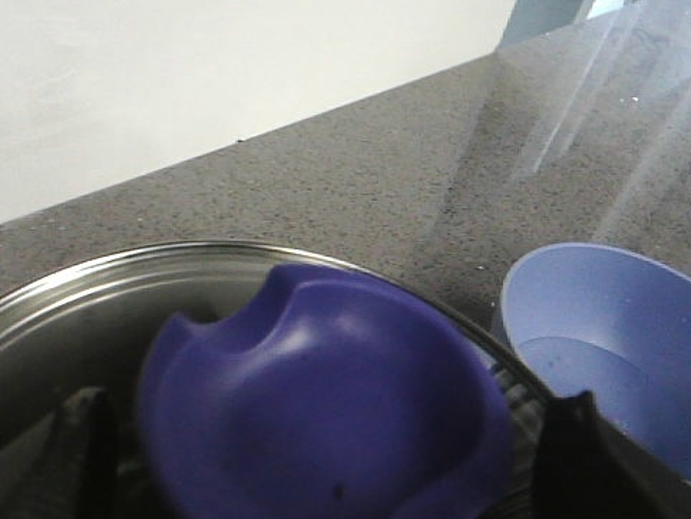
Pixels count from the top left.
Q: relative position of the blue knob @ column 326, row 429 wrt fingertips in gripper coords
I need it in centimetres.
A: left: 0.1 cm, up: 0.1 cm and forward: 0.3 cm
